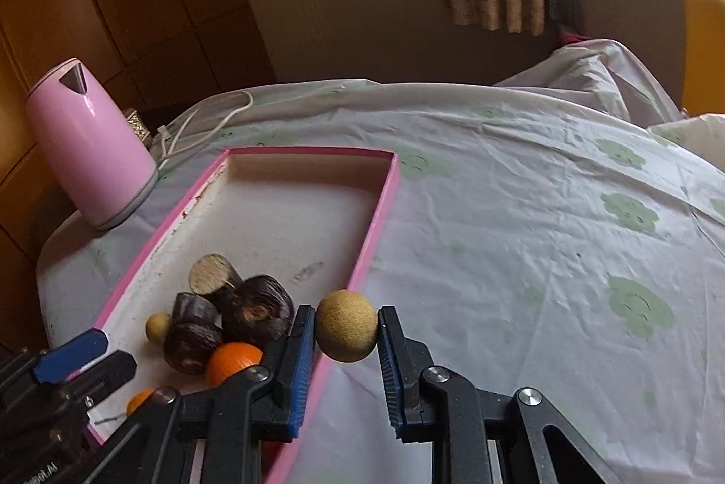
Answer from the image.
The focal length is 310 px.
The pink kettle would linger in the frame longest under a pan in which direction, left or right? left
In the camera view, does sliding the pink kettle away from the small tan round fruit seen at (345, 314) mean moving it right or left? left
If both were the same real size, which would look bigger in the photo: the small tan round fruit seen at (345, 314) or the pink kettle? the small tan round fruit
